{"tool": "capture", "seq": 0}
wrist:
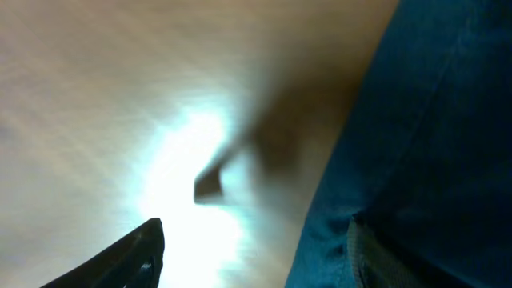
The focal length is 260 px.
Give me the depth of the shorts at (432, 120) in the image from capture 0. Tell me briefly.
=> 8 centimeters from the camera.
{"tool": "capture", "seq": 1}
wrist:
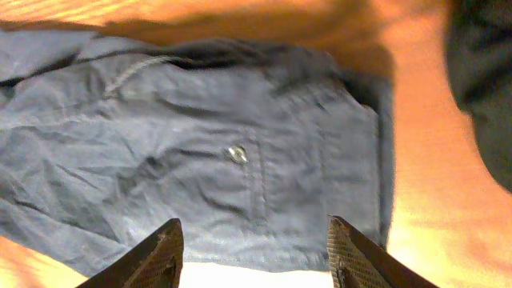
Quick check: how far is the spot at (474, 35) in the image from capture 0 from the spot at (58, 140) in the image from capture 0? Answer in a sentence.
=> I'd say 16 centimeters.
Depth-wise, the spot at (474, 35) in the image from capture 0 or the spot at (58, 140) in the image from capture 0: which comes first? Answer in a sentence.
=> The spot at (474, 35) in the image from capture 0 is closer to the camera.
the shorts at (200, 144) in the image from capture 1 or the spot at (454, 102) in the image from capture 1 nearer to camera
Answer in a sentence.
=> The spot at (454, 102) in the image from capture 1 is closest.
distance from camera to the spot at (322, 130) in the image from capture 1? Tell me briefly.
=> 21 centimeters, roughly.
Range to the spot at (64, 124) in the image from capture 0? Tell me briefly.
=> Somewhere near 12 centimeters.
